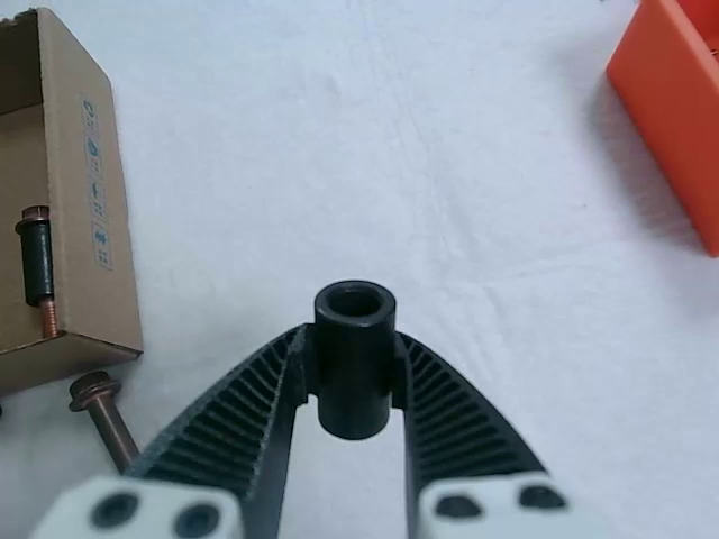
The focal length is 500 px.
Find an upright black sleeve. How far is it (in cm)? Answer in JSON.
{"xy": [355, 357], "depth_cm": 12.6}
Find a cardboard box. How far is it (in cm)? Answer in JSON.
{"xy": [70, 202], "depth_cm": 19.8}
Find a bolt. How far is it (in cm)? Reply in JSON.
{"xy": [105, 421], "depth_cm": 20.7}
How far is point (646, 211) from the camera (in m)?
0.218
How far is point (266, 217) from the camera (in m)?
0.237
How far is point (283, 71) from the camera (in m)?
0.261
